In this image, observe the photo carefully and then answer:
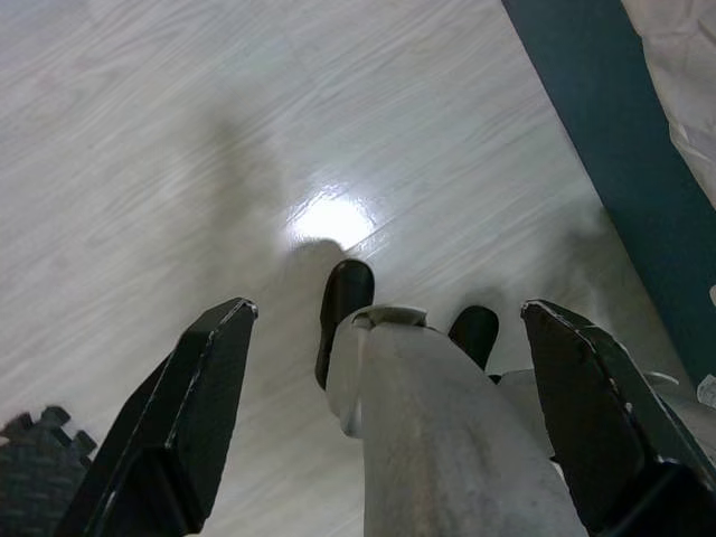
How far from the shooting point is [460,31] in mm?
602

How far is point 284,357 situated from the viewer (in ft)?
2.119

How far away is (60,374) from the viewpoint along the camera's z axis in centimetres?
62.1

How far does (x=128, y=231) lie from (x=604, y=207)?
67.3cm

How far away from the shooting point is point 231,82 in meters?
0.596

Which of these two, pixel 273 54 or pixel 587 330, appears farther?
pixel 273 54

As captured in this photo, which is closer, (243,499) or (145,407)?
(145,407)

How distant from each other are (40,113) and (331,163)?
37.8cm

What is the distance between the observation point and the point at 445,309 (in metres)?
0.656

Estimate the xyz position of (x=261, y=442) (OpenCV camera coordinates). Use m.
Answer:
(-0.142, 0.244, 0.634)

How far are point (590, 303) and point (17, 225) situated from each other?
808 mm

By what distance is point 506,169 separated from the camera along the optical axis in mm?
634

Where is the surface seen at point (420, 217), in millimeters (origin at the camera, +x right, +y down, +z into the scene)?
(81, -71, 637)

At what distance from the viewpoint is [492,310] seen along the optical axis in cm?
66.9

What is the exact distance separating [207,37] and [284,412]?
1.692ft

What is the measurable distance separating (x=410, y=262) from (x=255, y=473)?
0.371 m

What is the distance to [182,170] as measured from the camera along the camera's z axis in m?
0.605

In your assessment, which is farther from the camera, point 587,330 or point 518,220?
point 518,220

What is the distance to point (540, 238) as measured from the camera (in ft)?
2.158

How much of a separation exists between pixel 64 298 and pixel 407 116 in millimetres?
523

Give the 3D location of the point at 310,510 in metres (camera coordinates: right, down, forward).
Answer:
(-0.076, 0.353, 0.659)
